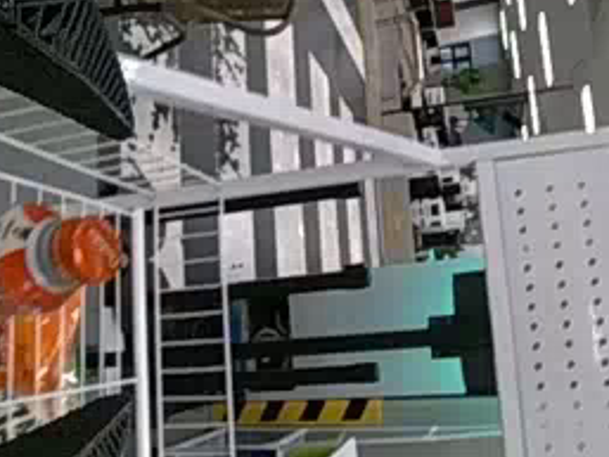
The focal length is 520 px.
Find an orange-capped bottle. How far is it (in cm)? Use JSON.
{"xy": [3, 264], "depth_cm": 26.6}
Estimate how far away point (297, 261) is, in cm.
379.7
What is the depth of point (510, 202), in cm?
43.2
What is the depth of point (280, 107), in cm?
34.0
